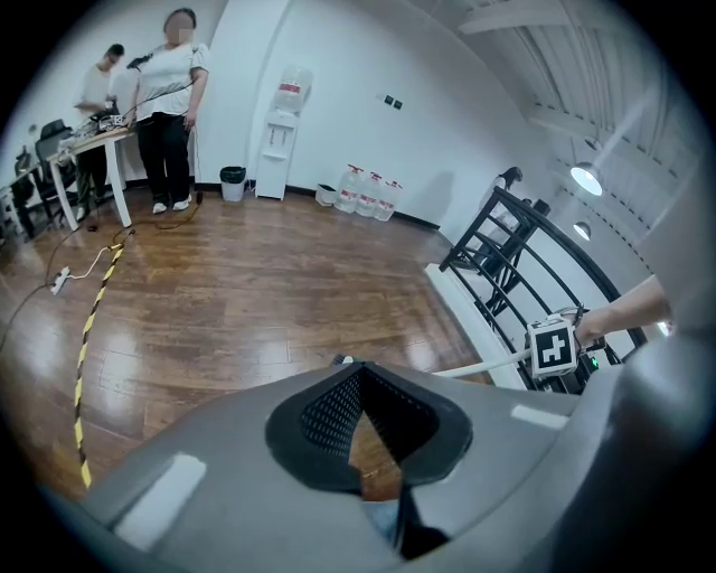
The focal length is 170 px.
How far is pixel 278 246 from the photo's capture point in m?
1.110

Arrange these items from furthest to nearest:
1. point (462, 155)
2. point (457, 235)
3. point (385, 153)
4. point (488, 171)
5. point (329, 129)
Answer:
point (457, 235) → point (488, 171) → point (462, 155) → point (385, 153) → point (329, 129)

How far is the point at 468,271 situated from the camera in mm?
1885

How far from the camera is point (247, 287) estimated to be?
2.655 feet

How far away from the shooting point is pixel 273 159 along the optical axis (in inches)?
51.56

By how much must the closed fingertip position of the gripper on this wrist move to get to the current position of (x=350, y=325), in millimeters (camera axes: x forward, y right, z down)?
(779, -47, 175)

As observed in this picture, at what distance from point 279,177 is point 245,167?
39.2 centimetres

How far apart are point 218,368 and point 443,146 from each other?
314.4 centimetres

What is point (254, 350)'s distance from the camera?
617mm

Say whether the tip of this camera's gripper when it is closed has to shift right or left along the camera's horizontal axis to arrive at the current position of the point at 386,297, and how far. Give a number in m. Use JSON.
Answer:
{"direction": "right", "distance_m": 0.189}

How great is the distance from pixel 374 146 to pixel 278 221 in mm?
1446

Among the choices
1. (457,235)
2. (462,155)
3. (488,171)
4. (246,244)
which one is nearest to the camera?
(246,244)

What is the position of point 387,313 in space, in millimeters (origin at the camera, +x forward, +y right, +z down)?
(1043, 187, 197)

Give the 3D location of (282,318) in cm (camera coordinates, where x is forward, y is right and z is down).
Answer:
(77.1, -36.7, 17.4)

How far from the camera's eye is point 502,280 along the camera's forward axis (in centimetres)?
251.1

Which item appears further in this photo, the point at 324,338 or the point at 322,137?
the point at 322,137

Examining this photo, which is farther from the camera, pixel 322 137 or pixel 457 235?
pixel 457 235

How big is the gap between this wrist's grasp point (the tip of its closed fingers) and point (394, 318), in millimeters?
964

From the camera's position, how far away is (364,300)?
3.457 ft

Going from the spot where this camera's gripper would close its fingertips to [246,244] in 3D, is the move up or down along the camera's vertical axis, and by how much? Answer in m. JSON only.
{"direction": "up", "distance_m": 0.315}

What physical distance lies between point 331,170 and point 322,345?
6.320 ft

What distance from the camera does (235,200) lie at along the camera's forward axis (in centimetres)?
133.5

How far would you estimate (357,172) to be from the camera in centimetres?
174.0

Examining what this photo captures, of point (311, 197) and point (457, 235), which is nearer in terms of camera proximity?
point (311, 197)

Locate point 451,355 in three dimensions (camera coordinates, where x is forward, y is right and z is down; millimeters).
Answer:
(975, 613, 478)

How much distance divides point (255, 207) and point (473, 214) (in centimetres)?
369.8

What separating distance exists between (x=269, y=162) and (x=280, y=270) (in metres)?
1.203
